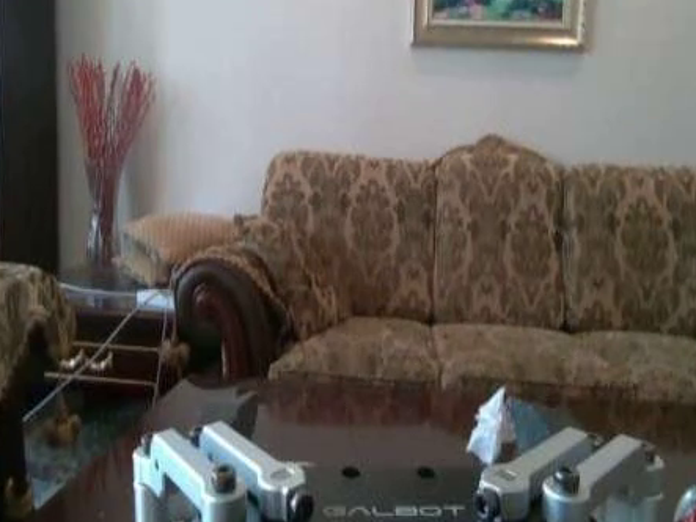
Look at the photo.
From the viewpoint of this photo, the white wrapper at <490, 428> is 82.6 centimetres away.
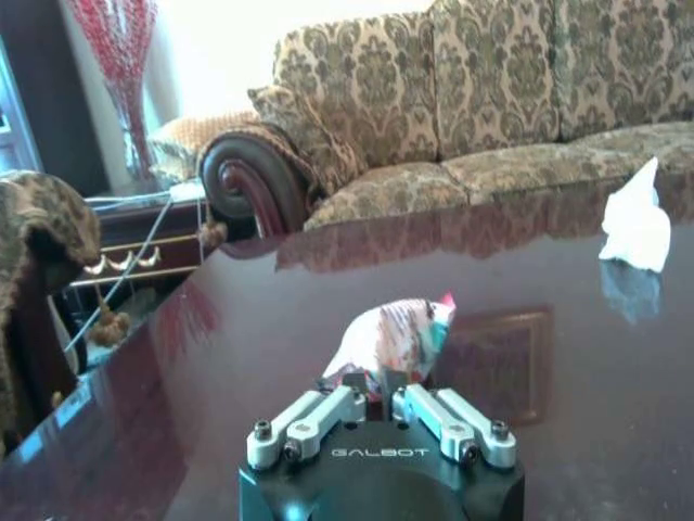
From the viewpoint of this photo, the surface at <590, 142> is 135.1 centimetres away.
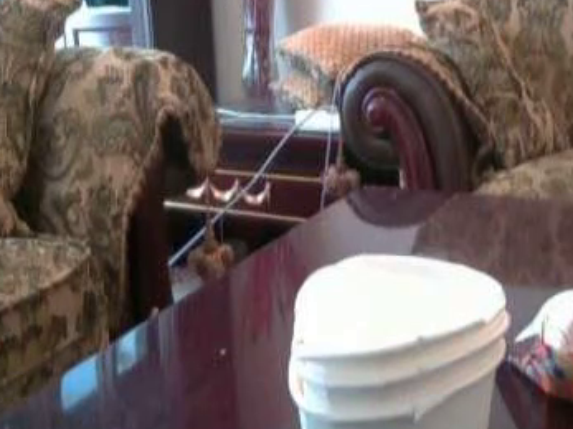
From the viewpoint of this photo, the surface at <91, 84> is 100.8 centimetres away.
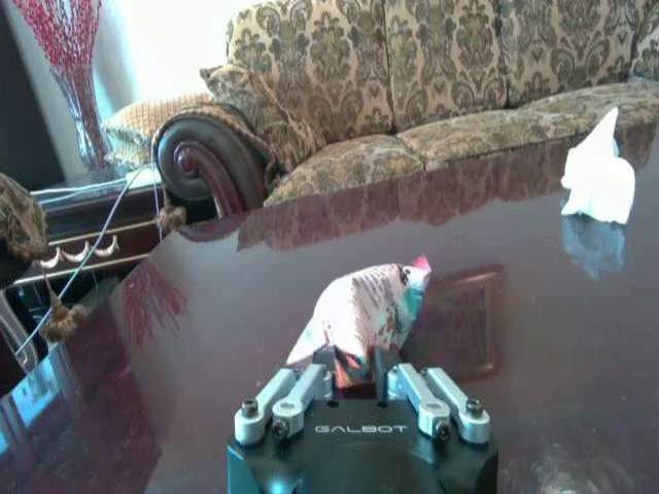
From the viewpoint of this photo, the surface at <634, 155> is 48.8 centimetres away.
